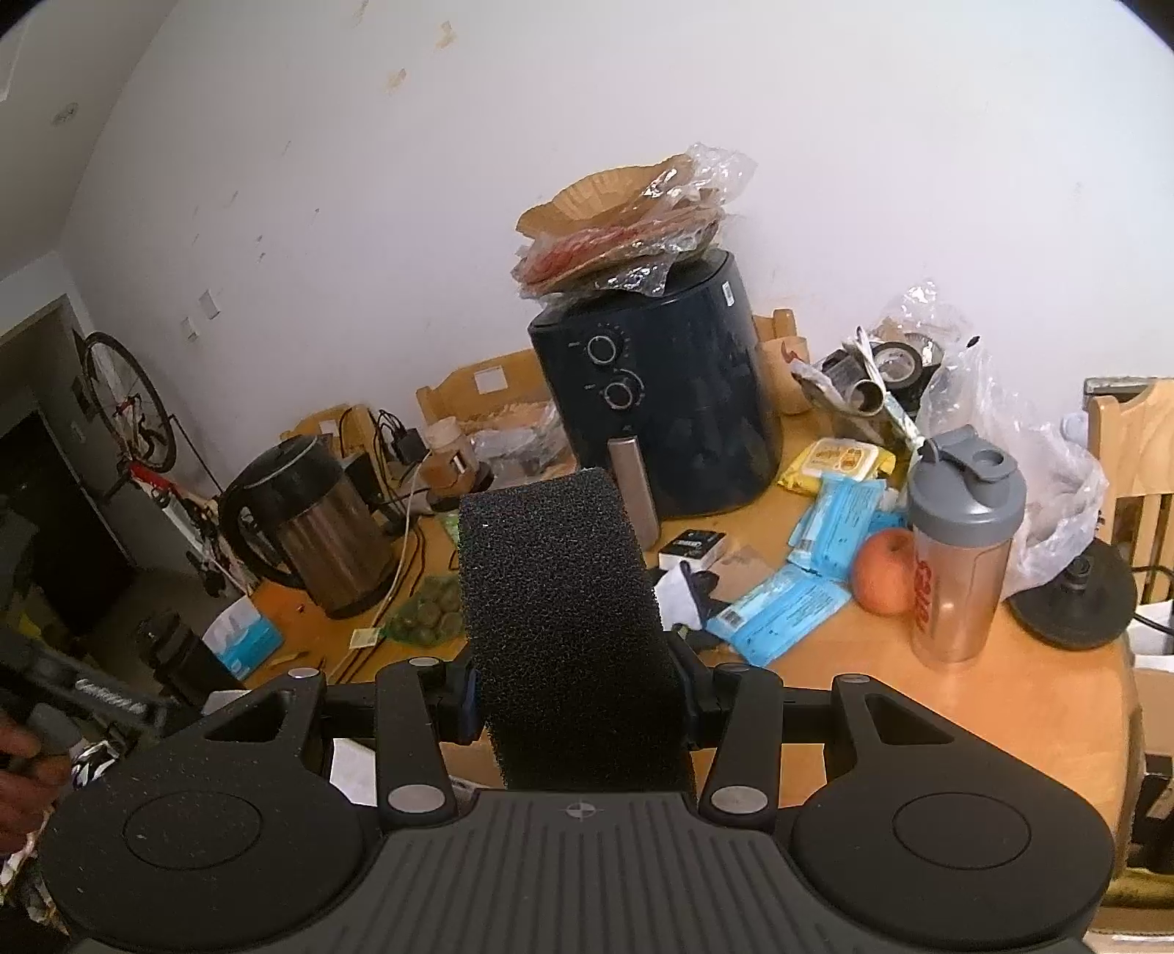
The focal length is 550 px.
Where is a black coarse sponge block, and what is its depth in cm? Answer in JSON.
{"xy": [580, 687], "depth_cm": 11.5}
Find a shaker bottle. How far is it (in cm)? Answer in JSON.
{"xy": [968, 488], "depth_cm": 27.5}
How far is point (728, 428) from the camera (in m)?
0.577
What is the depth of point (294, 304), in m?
1.185
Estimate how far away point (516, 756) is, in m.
0.114
